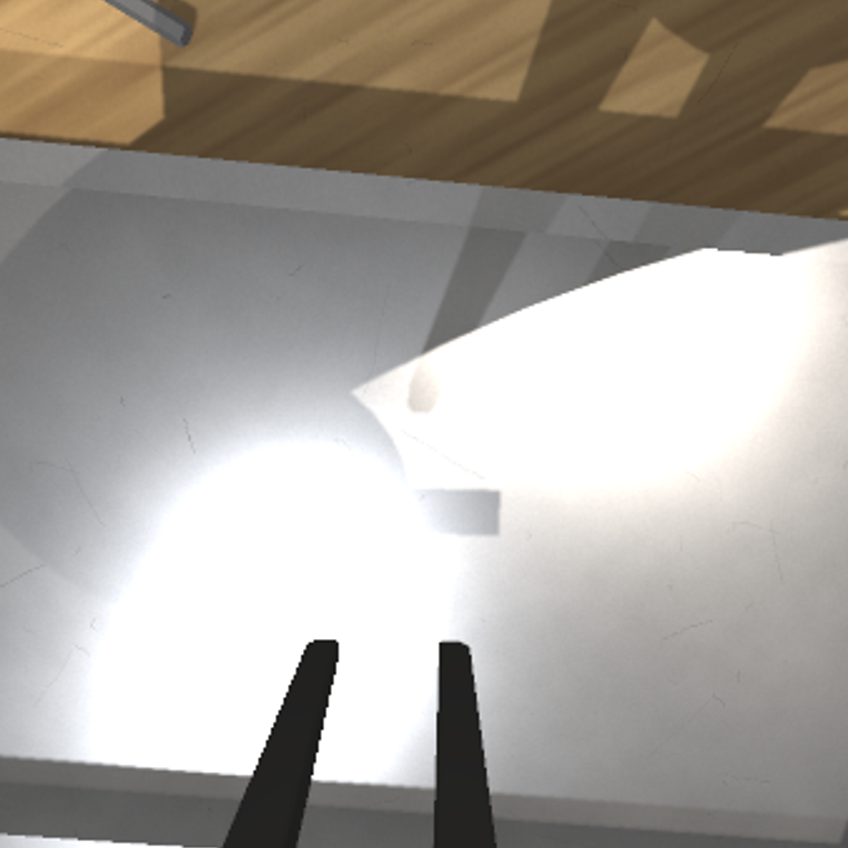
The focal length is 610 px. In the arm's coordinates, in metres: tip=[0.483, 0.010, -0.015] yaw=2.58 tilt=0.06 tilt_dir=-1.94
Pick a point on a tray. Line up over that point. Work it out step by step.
Tray: pixel (400, 472)
Going straight down, the gripper lands at: (406, 538)
Gap right in the image ≈ -0.002 m
Gap up in the image ≈ 0.019 m
Image right, in the arm's axes = (cos(yaw), sin(yaw)) = (cos(2.58), sin(2.58)) = (-0.846, 0.533)
Image up, in the arm's axes = (-sin(yaw), cos(yaw)) = (-0.533, -0.846)
Move = gap right · image right + gap up · image up = -0.002 · (-0.846, 0.533) + 0.019 · (-0.533, -0.846) = (-0.008, -0.017) m
Goal = tip + move = (0.483, 0.010) + (-0.008, -0.017) = (0.475, -0.007) m
Distance to move = √((-0.008)² + (-0.017)²) = 0.019 m
Lined up before moving (within 0.02 m)? 0.019 < 0.02, so yes
